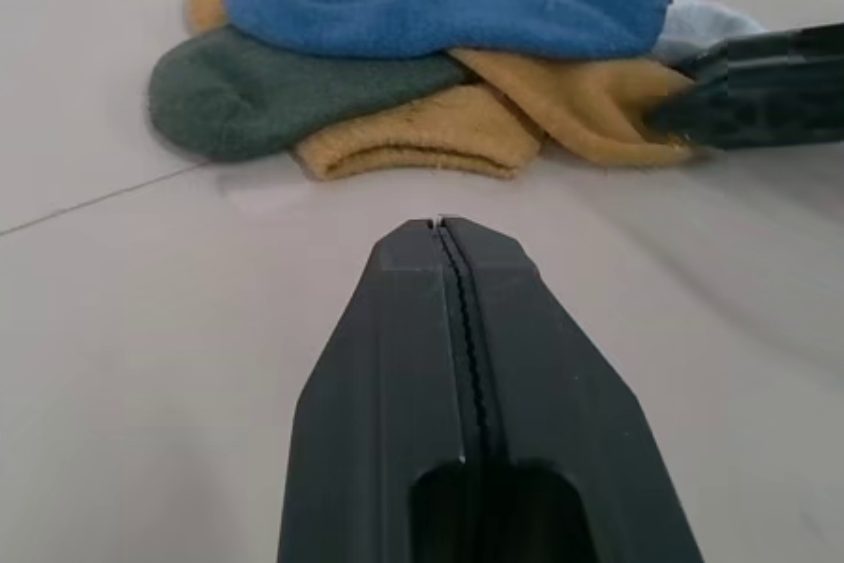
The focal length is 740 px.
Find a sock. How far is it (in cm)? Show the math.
Location: (466, 128)
Opposite edges: (319, 133), (535, 130)
Span in pixels = sqrt((535 - 319)^2 + (133 - 130)^2) = 216 px
Real span ≈ 7.7 cm
Depth = focal length * real span / span in pixels = 740 * 7.7 / 216 = 26.4 cm
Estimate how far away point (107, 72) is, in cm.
30.1
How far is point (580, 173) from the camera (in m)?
0.258
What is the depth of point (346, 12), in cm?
28.8
